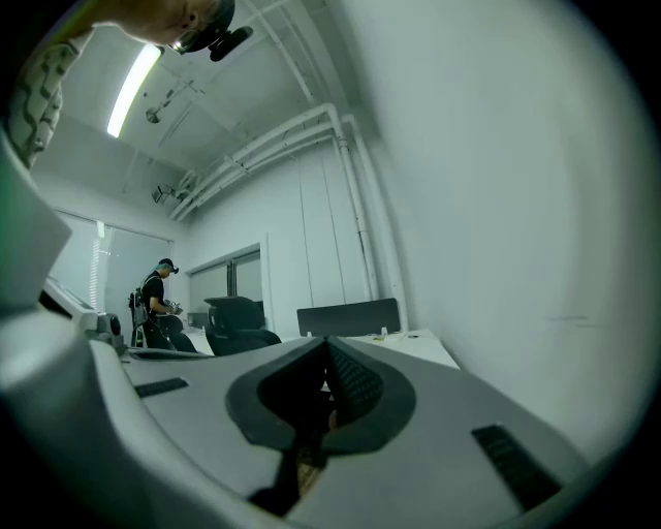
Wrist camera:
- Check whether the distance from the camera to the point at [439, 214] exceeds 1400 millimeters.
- no
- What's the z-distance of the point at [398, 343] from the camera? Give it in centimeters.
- 80.7 centimeters
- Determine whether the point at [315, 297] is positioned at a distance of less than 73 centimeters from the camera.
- no
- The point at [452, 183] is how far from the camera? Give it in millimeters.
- 491 millimeters
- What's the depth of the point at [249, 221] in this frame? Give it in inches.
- 72.4 inches
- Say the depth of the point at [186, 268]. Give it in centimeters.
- 234.9 centimeters
